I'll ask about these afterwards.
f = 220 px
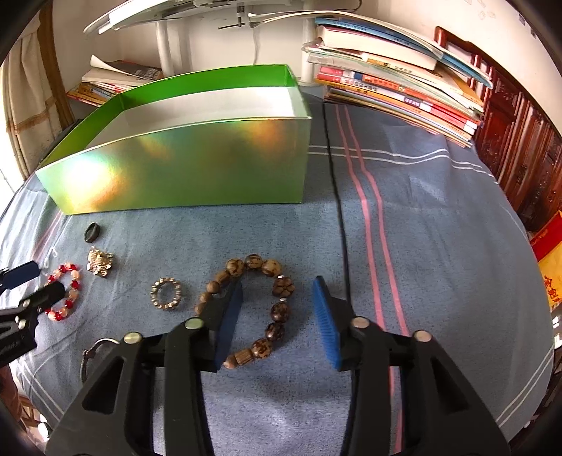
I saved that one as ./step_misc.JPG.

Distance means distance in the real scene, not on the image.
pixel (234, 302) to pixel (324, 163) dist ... 17 centimetres
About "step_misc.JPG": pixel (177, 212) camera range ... 17 centimetres
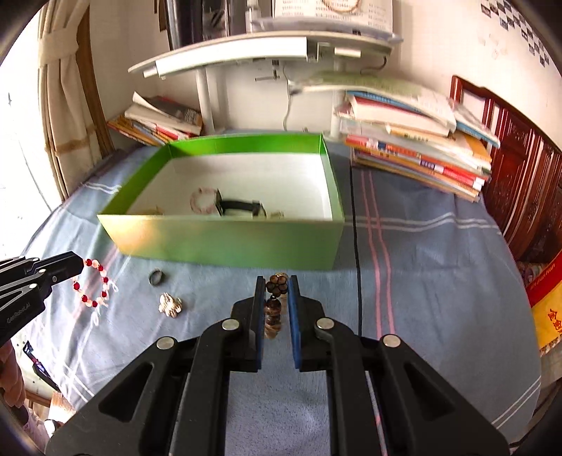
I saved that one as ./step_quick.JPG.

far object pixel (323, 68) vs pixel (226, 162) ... Pixel (323, 68)
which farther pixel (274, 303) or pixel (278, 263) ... Pixel (278, 263)
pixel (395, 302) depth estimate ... 19 centimetres
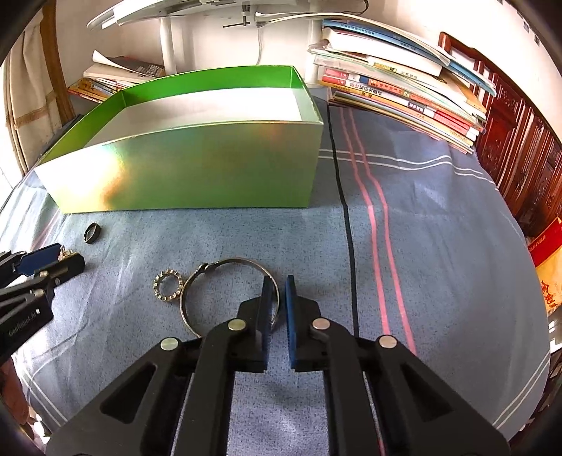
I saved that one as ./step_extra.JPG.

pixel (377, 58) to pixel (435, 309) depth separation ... 9 centimetres
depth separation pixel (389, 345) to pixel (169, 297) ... 6 centimetres
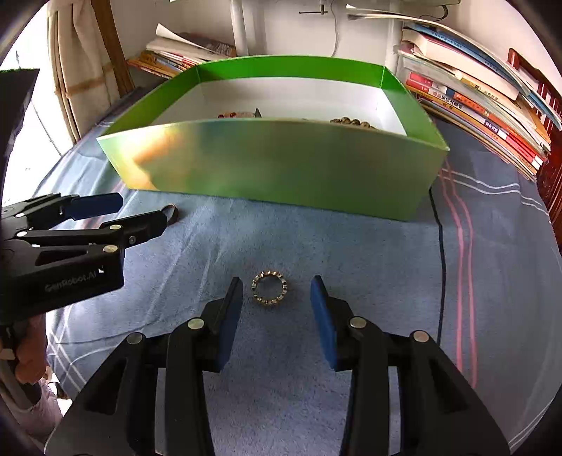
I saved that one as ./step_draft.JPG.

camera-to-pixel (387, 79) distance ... 20 centimetres
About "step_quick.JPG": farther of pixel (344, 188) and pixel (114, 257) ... Pixel (344, 188)
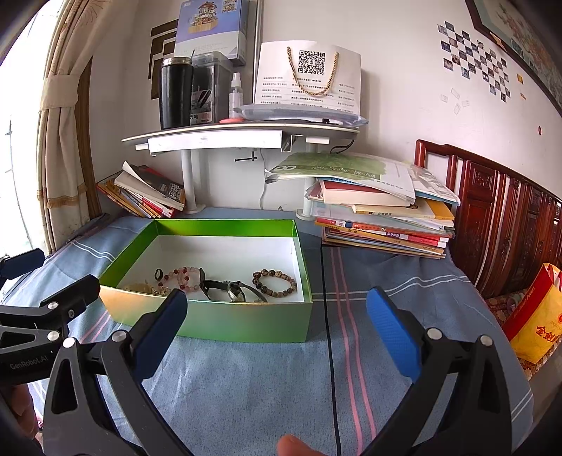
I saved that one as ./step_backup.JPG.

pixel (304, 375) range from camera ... 20 centimetres
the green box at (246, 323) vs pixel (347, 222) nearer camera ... The green box at (246, 323)
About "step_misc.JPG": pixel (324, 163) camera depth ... 21 centimetres
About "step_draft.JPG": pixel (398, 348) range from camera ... 6 centimetres
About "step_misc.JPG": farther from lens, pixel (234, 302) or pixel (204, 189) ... Pixel (204, 189)
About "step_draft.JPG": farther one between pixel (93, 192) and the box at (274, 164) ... Pixel (93, 192)
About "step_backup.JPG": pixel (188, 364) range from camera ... 20 centimetres
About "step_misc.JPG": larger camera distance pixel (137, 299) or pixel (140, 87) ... Pixel (140, 87)
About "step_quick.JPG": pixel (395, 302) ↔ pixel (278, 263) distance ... 13 centimetres
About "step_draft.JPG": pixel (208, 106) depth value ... 30 centimetres
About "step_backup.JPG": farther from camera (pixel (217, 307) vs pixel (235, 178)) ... Pixel (235, 178)
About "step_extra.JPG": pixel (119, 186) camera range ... 14 centimetres
